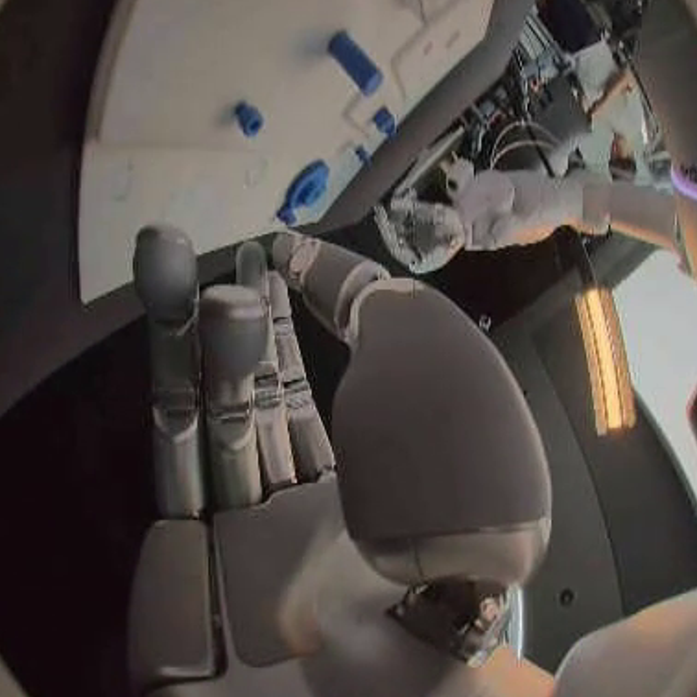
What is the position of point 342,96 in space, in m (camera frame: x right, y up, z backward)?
(-0.004, 0.179, -0.176)

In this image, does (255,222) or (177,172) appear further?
(255,222)

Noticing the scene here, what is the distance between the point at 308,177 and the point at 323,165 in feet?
0.075

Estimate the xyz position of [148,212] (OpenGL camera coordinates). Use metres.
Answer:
(-0.135, 0.072, -0.124)

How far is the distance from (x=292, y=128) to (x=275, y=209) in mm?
107

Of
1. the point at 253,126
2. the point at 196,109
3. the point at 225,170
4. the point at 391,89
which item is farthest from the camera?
the point at 391,89

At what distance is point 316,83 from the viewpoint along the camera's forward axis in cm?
14.2

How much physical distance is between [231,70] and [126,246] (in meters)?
0.119

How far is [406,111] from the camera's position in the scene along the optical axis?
0.972 ft

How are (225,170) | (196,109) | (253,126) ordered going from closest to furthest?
(196,109)
(253,126)
(225,170)

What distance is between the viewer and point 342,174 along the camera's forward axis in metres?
0.326

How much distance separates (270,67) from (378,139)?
0.831 ft

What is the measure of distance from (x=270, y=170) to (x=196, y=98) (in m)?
0.115

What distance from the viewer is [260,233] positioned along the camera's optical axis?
28.8cm

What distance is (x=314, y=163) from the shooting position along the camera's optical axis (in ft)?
0.799

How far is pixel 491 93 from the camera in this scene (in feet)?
1.832

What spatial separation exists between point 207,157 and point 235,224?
3.81 inches

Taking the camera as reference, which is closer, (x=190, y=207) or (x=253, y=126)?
(x=253, y=126)

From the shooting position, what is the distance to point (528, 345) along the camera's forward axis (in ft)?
8.664

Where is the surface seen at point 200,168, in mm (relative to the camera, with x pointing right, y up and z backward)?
(-101, 98, -133)

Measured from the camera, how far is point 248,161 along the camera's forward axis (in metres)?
0.163

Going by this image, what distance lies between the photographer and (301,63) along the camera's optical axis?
11.5 centimetres

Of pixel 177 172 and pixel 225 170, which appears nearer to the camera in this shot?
pixel 177 172
